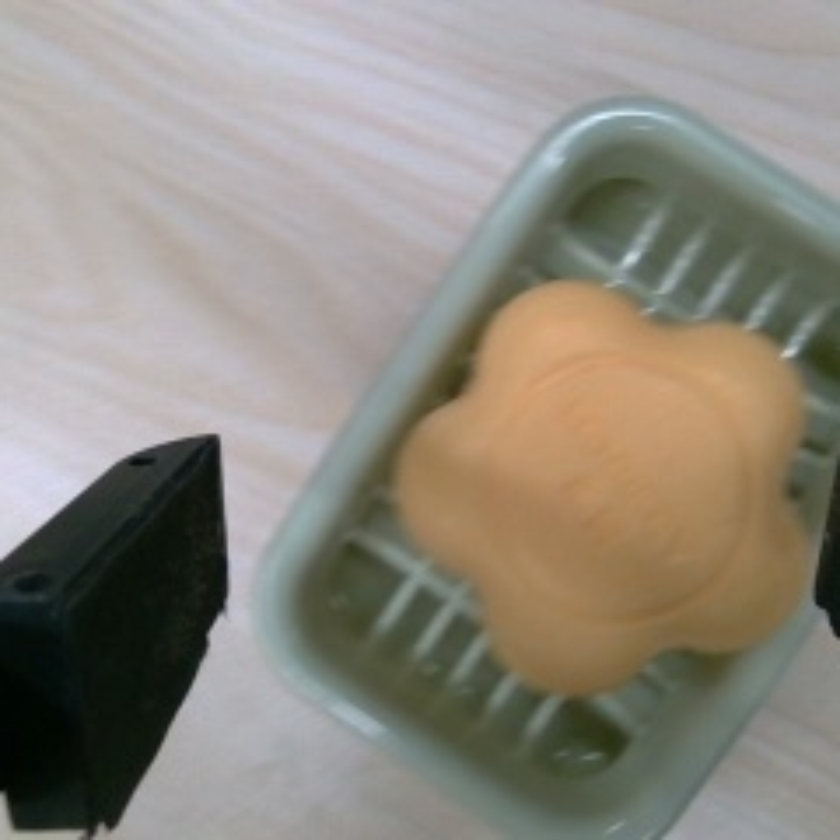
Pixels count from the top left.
Q1. need width of the flower-shaped orange soap @ (589,477)
Use cm.
A1. 5.9 centimetres

Q2. Tell me which of the pale green slatted soap dish @ (645,208) and the flower-shaped orange soap @ (589,477) sits nearer to the lens.
A2. the flower-shaped orange soap

